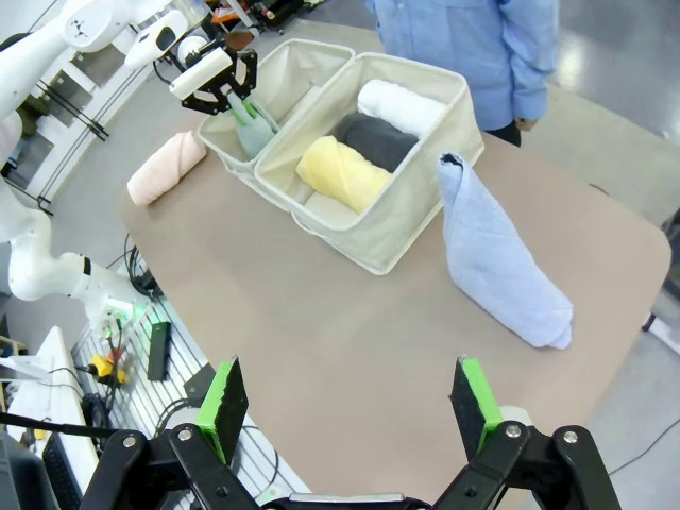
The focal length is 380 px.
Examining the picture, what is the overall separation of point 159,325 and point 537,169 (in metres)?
0.90

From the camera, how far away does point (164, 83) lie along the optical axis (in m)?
3.30

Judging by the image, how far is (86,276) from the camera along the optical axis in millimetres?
842

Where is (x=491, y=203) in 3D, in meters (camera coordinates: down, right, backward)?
(-0.062, 0.157, -0.380)

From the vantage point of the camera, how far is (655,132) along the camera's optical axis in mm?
1292

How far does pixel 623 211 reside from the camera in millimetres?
447

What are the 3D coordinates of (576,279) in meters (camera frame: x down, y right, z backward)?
(0.022, 0.312, -0.447)

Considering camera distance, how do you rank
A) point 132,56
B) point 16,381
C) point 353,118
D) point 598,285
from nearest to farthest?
point 132,56
point 598,285
point 353,118
point 16,381

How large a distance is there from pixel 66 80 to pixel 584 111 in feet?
14.69

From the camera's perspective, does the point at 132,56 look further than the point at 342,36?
No

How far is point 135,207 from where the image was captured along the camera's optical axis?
3.016 feet

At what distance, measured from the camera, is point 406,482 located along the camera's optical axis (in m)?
0.43

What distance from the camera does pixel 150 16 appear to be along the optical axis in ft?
1.18

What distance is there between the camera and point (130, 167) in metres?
2.86

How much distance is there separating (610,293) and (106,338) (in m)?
1.14

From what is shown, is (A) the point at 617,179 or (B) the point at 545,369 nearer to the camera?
(B) the point at 545,369

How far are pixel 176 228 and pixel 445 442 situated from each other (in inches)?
27.11

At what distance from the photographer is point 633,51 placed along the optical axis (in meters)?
1.46

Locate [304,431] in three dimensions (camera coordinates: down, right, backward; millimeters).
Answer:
(242, -52, -516)

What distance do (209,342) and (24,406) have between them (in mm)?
846

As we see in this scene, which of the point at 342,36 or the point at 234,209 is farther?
the point at 342,36

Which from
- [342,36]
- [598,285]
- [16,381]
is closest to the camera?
[598,285]

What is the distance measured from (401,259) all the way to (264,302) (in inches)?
9.34
